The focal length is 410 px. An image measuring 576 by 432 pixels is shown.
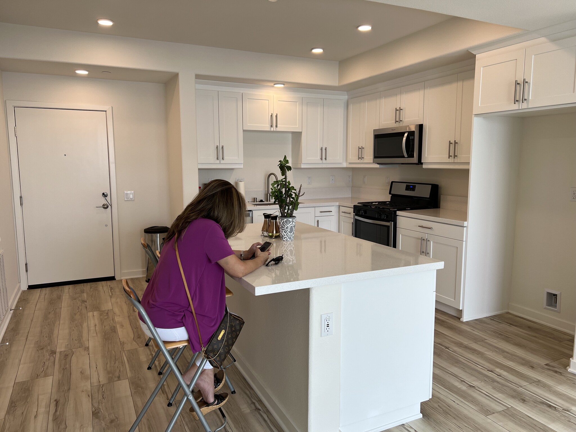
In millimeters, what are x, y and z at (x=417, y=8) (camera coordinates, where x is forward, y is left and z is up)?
(2432, -759, 1218)

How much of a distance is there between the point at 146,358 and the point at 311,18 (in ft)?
9.70

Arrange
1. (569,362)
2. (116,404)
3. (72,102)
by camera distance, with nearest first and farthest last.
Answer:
(116,404) → (569,362) → (72,102)

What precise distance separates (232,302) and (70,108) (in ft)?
10.2

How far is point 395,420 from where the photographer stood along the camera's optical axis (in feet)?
7.14

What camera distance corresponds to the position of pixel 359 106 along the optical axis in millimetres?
5156

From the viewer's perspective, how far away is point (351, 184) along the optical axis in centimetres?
603

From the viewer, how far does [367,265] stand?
2.01m

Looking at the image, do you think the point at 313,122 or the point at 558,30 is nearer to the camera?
the point at 558,30

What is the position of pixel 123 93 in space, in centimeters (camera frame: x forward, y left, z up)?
(473, 188, 139)

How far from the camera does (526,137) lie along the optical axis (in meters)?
3.67

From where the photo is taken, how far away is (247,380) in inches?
103

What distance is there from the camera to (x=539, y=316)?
3605 millimetres

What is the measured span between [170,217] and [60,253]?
1.27 metres

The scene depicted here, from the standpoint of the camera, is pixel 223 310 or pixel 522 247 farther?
pixel 522 247

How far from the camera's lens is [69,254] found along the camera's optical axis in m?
4.70

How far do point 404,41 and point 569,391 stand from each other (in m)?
3.17

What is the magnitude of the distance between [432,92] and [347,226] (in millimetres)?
1858

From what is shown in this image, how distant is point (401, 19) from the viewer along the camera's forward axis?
11.4 feet

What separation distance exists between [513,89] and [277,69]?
8.17 ft

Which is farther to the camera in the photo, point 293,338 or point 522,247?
point 522,247

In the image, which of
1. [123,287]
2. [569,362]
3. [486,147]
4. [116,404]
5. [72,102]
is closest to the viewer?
[123,287]

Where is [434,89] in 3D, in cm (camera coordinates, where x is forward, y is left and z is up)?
(405, -144, 124)
